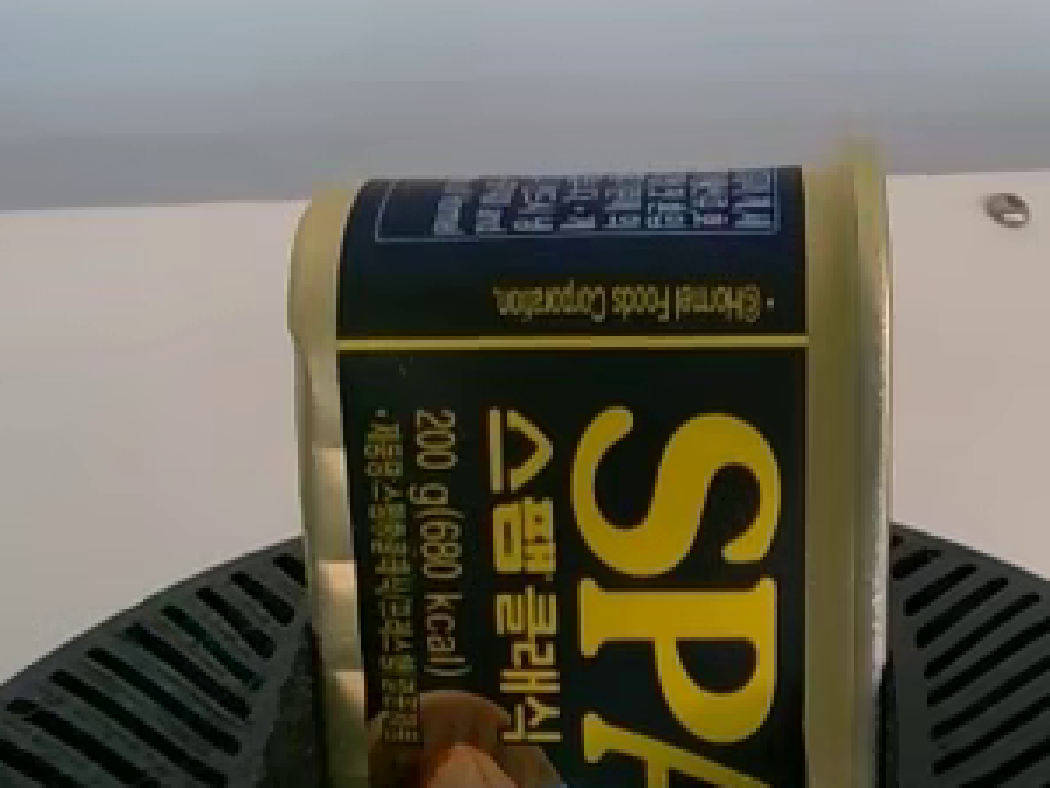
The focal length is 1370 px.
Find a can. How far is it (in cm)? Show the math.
Location: (600, 394)
Edge pixels: (320, 649), (883, 649)
Apparent span = 883 - 320 = 563 px
Real span ≈ 4.6 cm
Distance = focal length × real span / apparent span = 1370 × 4.6 / 563 = 11.2 cm
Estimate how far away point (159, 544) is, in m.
0.273
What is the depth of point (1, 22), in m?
0.324
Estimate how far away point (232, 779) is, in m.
0.097
